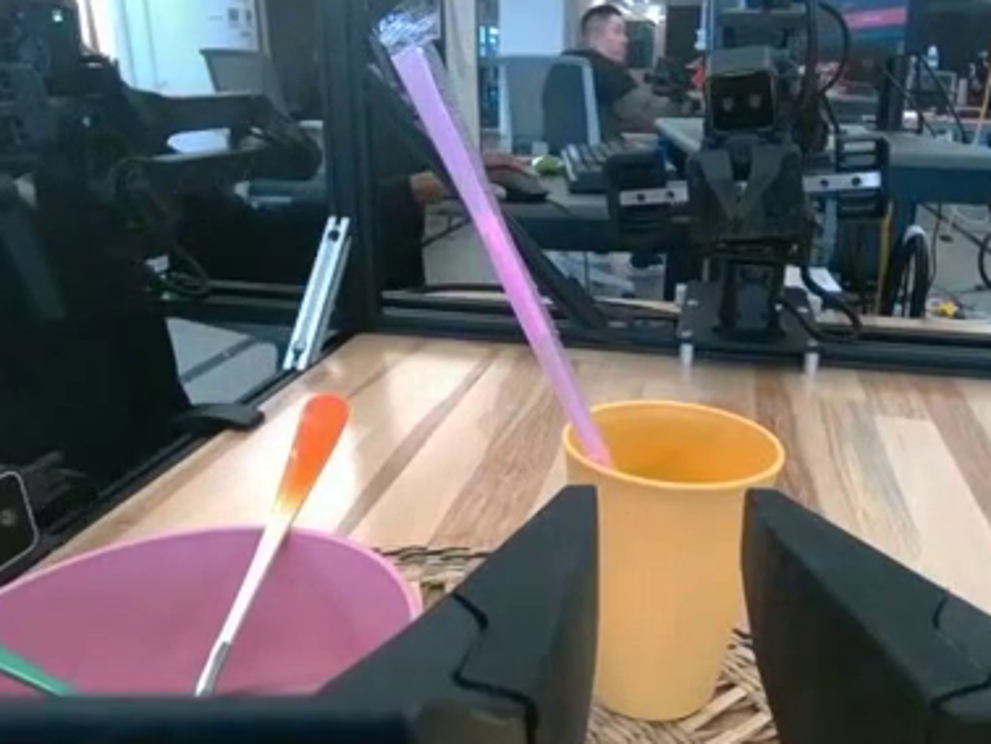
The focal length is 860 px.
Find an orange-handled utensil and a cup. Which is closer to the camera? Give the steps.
Orange-handled utensil: pixel (310, 446), depth: about 32.4 cm
Cup: pixel (669, 543), depth: about 27.7 cm
Depths: 27.7 < 32.4
Answer: cup
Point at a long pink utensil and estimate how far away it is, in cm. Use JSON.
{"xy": [494, 226], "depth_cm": 22.0}
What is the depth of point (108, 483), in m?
0.493
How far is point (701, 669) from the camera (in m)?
0.312
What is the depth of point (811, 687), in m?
0.082
